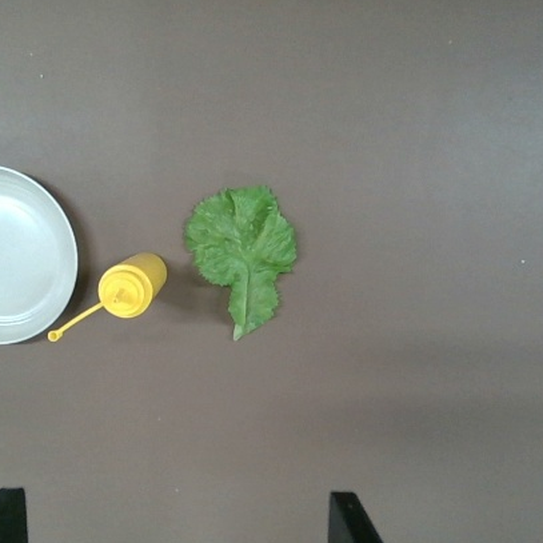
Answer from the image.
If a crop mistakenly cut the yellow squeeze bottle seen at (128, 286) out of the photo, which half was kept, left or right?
Right
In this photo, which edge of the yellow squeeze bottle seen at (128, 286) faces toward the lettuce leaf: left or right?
Right
